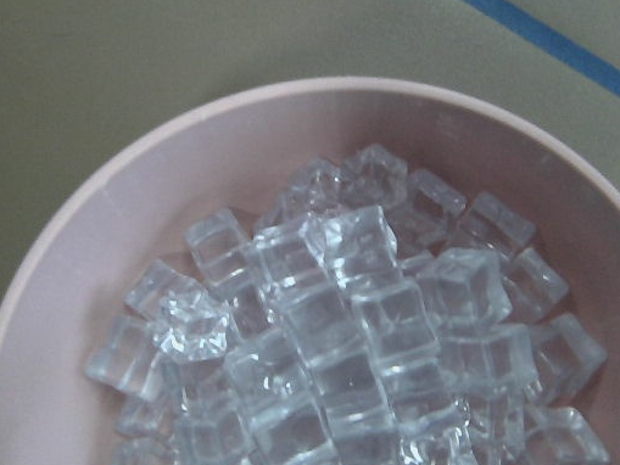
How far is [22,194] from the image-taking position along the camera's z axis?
0.245 meters

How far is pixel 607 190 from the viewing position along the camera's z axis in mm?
152

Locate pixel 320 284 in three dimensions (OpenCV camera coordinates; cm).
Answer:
(0.4, 1.7, 19.0)

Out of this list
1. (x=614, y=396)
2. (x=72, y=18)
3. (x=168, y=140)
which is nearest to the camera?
(x=168, y=140)

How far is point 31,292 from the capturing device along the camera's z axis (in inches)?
5.99

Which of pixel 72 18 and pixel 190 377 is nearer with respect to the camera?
pixel 190 377

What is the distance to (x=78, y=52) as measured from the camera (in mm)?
244

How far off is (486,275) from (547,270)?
25mm

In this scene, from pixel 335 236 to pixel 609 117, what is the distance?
14.5 centimetres

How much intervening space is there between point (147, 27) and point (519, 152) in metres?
0.168

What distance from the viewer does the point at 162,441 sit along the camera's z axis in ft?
0.656

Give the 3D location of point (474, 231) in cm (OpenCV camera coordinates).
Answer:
(5.8, 0.0, 19.8)

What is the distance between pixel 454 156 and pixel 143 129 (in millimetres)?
137

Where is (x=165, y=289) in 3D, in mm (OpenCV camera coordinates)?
(-49, 19, 191)

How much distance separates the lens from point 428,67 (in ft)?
0.807

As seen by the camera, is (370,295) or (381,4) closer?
(370,295)

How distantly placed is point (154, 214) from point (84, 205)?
38 millimetres

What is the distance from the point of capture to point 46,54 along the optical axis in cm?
24.4

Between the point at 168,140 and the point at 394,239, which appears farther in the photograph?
the point at 394,239

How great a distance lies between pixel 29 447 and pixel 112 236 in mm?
67

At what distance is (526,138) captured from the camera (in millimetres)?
153

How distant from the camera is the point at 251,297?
0.631 ft

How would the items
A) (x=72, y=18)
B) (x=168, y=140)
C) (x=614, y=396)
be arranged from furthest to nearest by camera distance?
(x=72, y=18), (x=614, y=396), (x=168, y=140)
